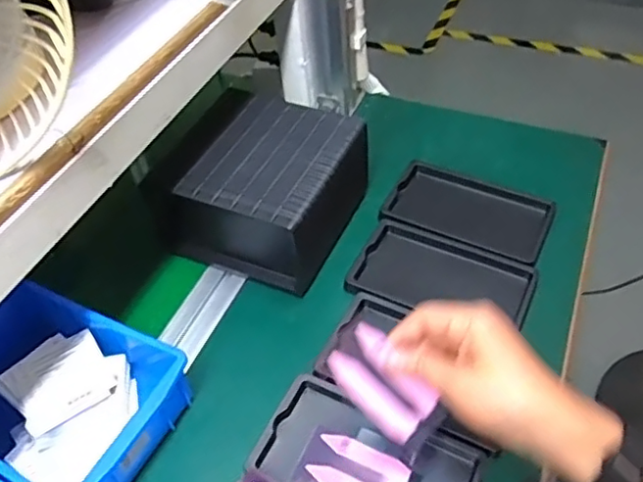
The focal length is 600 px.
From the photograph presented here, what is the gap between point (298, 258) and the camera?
1.702ft

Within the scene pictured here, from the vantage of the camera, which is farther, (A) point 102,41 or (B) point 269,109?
(B) point 269,109

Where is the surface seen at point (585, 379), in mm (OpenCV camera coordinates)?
(521, 273, 1193)

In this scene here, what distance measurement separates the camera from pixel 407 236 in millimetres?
611

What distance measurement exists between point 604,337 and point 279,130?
1.10 meters

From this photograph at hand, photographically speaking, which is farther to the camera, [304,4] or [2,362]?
[304,4]

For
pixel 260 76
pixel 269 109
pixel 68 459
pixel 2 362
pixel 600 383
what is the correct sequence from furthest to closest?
pixel 600 383
pixel 260 76
pixel 269 109
pixel 2 362
pixel 68 459

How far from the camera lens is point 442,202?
67.2cm

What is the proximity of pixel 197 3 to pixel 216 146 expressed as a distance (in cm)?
13.6

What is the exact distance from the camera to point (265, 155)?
563 mm

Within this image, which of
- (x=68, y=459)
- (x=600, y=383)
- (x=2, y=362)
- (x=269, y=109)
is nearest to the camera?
(x=68, y=459)

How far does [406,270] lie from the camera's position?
0.62m

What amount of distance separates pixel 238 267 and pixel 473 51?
1769 mm

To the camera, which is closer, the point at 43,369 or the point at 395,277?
the point at 43,369

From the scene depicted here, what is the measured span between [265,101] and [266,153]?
8.4cm

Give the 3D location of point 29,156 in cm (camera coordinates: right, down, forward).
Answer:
(-17.6, -5.1, 36.4)

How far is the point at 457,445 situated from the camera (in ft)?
1.49

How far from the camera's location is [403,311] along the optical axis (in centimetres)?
54.1

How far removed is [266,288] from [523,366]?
271mm

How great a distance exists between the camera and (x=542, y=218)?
2.061ft

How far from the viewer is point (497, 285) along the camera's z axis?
22.99 inches

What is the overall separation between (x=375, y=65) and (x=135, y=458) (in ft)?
6.43

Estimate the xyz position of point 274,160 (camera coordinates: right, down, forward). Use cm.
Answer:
(-4.3, -7.4, 55.7)
